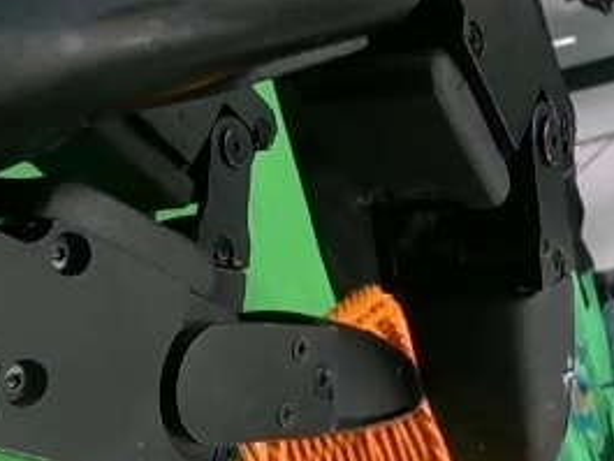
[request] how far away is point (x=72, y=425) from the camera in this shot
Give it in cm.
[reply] Roughly 9.7 cm.
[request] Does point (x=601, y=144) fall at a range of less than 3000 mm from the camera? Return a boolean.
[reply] True
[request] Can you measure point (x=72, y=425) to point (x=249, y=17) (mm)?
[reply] Roughly 46 mm.
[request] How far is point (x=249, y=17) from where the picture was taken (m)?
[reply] Roughly 0.080 m.
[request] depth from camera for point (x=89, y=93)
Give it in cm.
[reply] Roughly 7.0 cm.
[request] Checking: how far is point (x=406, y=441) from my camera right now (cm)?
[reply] Roughly 44.1 cm.
